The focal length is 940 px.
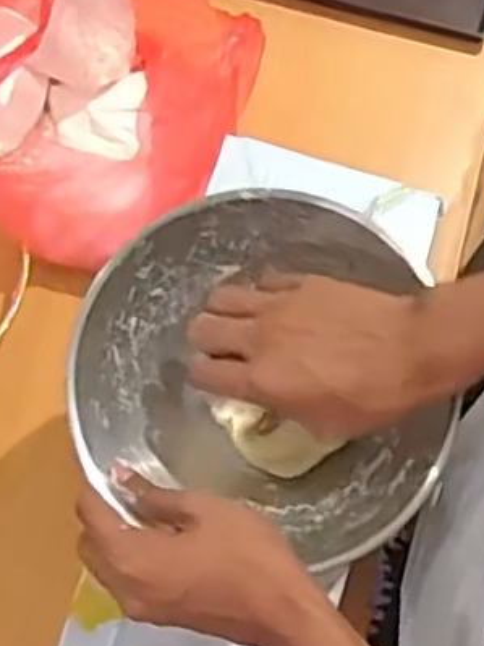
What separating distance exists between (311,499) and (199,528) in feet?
0.38

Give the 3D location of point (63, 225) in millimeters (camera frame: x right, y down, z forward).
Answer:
(-137, -75, 724)

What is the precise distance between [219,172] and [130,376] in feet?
0.56

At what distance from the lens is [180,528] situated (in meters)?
0.49

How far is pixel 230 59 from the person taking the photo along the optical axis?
63.0 centimetres

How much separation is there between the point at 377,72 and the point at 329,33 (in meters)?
0.06

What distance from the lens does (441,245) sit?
2.687ft

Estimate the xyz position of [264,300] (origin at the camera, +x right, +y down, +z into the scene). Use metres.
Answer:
(0.013, -0.013, 0.528)

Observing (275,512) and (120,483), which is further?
(275,512)

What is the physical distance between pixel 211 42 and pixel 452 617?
474mm

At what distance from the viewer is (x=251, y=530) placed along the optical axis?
495 mm

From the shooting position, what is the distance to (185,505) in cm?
50.0

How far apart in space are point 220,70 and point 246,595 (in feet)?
1.12

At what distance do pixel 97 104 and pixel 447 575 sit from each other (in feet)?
1.59

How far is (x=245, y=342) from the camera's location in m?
0.52

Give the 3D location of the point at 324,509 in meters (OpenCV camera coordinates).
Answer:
(0.051, 0.114, 0.579)

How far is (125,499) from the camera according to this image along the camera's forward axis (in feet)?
1.71

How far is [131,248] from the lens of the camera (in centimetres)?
55.2

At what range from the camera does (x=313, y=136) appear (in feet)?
2.87
